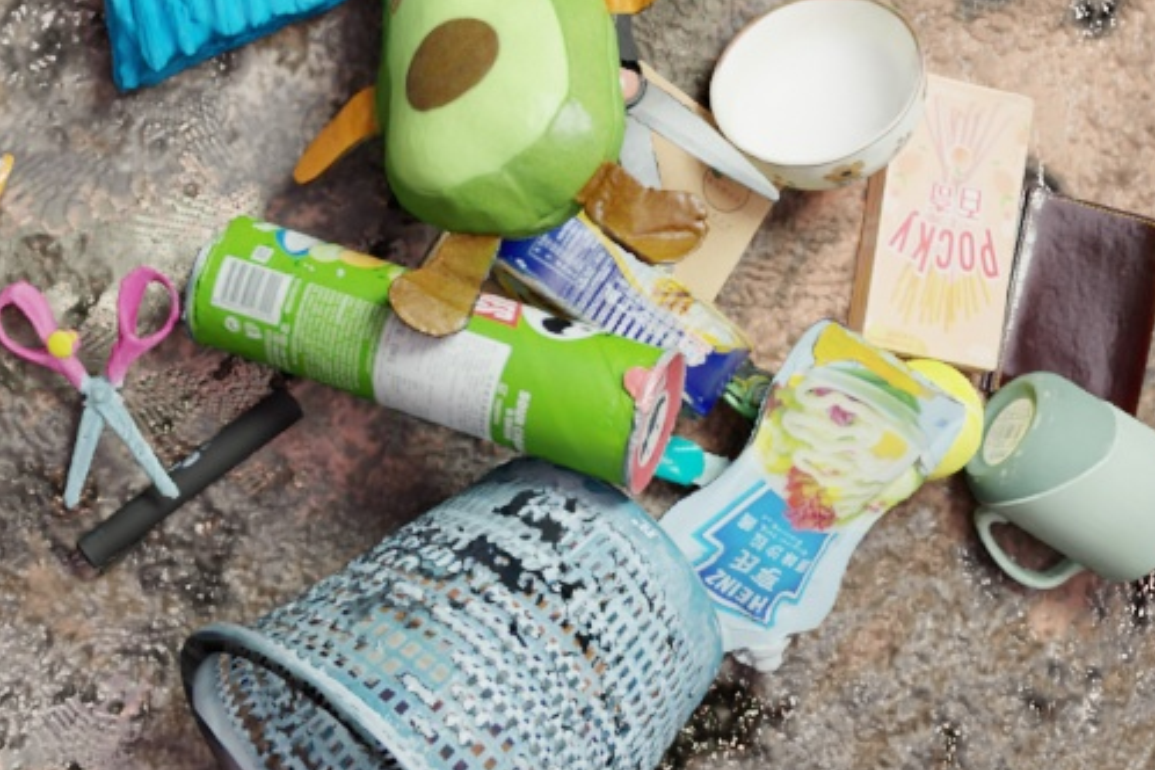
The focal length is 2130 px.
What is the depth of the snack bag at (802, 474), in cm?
111.9
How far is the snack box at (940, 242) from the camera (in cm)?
118.5
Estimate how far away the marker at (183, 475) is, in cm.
106.8
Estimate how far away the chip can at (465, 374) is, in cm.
102.0
